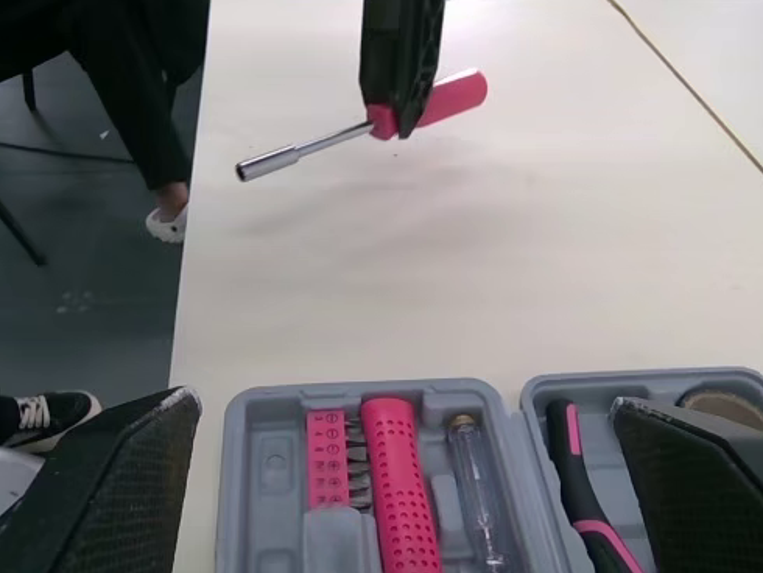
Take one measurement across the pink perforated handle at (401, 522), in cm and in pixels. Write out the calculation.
True size ~ 2.0 cm
Edges: (377, 526), (431, 518)
Size in pixels = sqrt((431 - 377)**2 + (526 - 518)**2) = 55 px
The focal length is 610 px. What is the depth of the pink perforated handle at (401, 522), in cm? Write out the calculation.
Depth = focal length * true size / size in pixels = 610 * 2.0 / 55 = 22.2 cm
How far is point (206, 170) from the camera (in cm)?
39.2
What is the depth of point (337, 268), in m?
0.333
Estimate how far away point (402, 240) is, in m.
0.349
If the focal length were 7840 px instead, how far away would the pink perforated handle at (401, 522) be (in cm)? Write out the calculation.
Depth = focal length * true size / size in pixels = 7840 * 2.0 / 55 = 285.1 cm
